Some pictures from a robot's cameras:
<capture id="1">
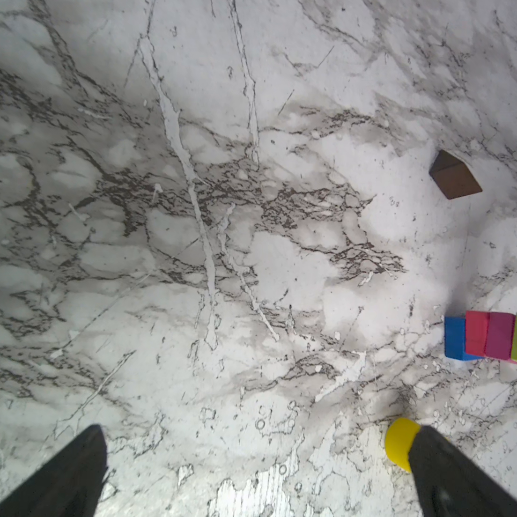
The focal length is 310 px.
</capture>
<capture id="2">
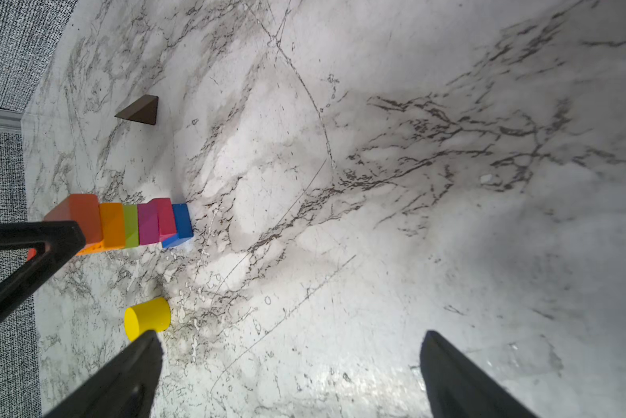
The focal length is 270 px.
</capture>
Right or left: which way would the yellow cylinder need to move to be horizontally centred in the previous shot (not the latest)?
Left.
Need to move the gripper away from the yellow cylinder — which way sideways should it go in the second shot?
Right.
